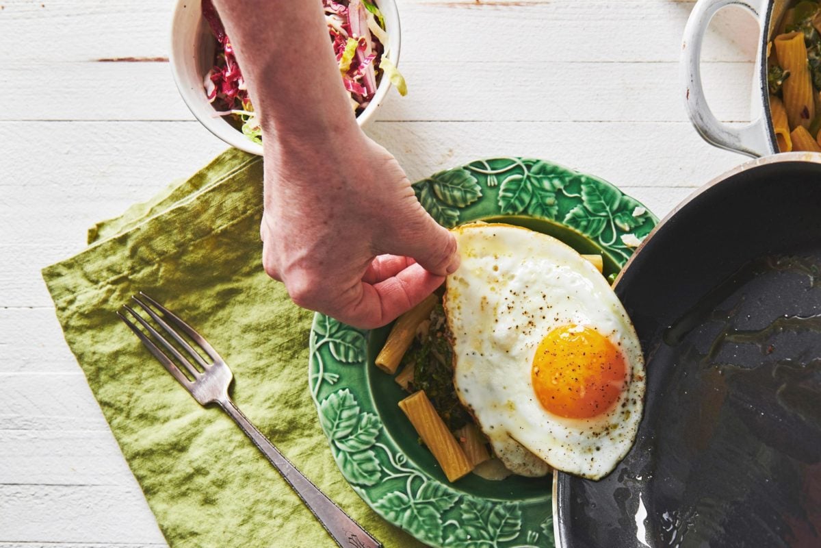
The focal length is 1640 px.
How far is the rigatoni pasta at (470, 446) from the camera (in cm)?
83.0
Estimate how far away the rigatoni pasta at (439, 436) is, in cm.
82.1
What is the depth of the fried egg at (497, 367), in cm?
81.3
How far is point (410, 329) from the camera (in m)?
0.83
